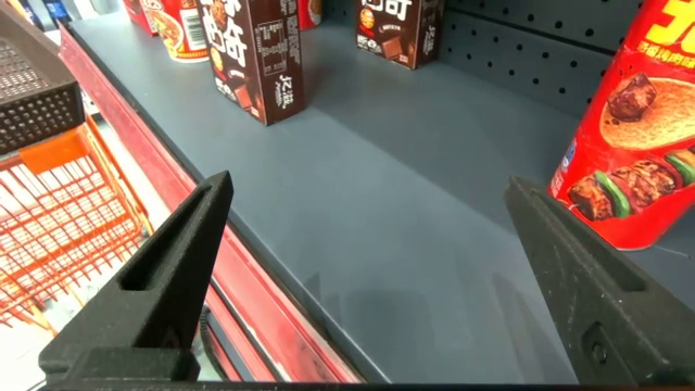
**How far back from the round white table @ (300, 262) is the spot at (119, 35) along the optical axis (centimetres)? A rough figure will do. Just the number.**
No round white table in this image

**What is the depth value of the spot at (169, 282) (centimetres)? A rough figure will do. Just the number.**
8

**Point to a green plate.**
Not in frame

**Checking: how far is the spot at (115, 318) from my camera right now (centimetres)? A rough figure will do. Just the number.**
7

